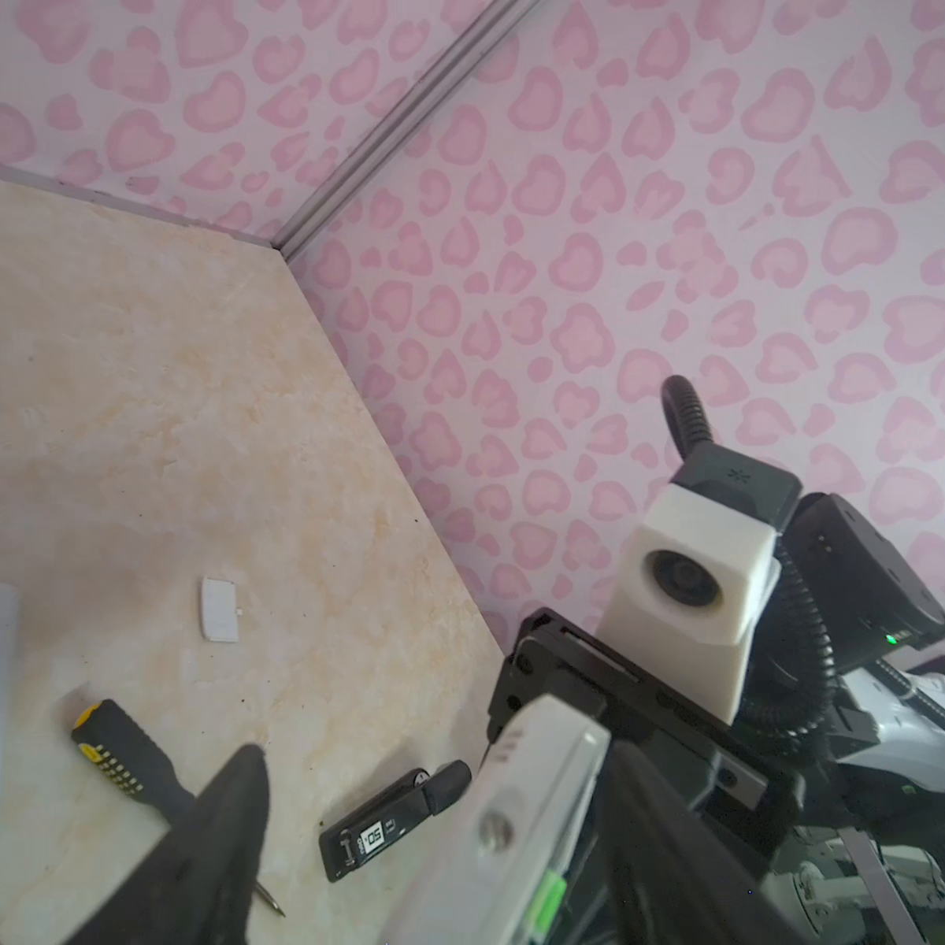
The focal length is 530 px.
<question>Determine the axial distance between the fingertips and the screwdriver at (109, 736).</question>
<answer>154 mm.</answer>
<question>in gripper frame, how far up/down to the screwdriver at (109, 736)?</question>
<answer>182 mm down.</answer>
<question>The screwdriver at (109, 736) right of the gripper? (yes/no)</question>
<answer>No.</answer>
